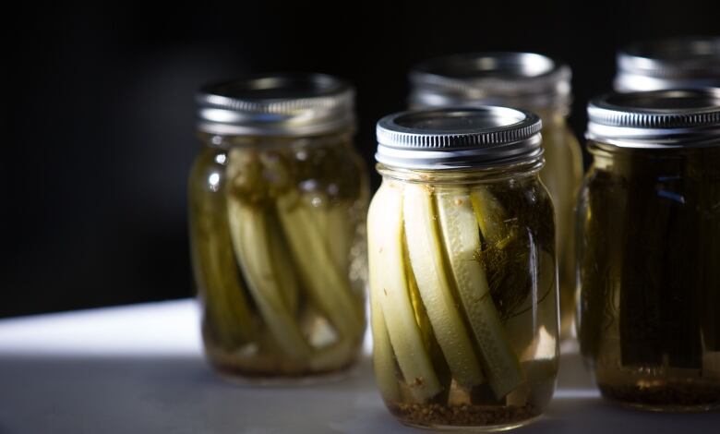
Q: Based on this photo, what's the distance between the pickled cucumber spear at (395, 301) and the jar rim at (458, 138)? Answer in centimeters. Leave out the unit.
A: 7.5
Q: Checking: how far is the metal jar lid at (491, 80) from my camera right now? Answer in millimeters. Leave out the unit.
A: 910
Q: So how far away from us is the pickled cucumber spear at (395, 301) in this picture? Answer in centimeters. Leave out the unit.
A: 78.6
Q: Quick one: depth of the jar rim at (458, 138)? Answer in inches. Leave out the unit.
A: 30.1
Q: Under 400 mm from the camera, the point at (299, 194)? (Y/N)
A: N.
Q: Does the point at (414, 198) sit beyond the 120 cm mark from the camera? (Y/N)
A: N.
